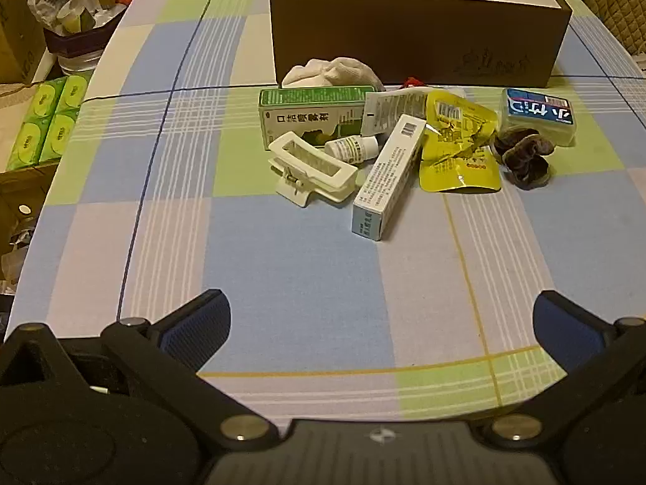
With columns numbered from the left edge, is the column shift that would bring the brown open box seen at (420, 48) to the centre negative or positive?
negative
Suppose someone mistakenly exchanged the positions of the dark scrunchie and the small white bottle seen at (354, 149). Would the small white bottle seen at (354, 149) end up on the left or right of the dark scrunchie from this camera's view?
right
Sliding the camera sideways to centre the dark scrunchie, which way should it move, left or right?
right
Is the yellow pouch's pixel x-coordinate greater than half the image width?
yes
If the yellow pouch were pushed a little toward the left edge of the frame, would it get farther from the centre?
no
